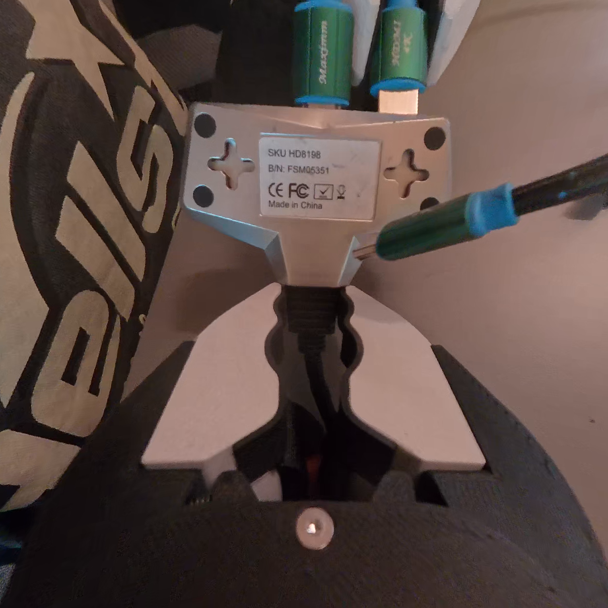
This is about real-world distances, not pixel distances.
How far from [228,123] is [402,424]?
11.3 cm

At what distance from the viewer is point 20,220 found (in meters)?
0.139

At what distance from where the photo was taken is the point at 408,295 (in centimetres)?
16.0

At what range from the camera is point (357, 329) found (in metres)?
0.099

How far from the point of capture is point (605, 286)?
5.49 inches

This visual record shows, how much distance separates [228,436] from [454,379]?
5.7 cm

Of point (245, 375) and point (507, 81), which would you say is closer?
point (245, 375)

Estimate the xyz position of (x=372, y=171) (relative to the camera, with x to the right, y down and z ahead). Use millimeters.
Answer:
(25, -47, 115)

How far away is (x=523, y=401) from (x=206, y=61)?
28.1 cm

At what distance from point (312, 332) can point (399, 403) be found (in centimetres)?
6.1

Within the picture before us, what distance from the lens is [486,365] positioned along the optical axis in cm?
14.2

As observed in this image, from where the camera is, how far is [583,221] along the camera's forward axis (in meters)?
0.149

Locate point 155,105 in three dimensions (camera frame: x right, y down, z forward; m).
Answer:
(-0.090, -0.121, 0.201)

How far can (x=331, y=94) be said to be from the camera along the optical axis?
0.113 m

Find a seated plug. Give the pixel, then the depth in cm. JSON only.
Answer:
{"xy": [323, 58], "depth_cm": 10.9}

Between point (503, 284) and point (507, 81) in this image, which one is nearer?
point (503, 284)

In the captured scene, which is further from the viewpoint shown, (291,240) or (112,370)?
(112,370)

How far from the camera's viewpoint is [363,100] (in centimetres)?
13.1
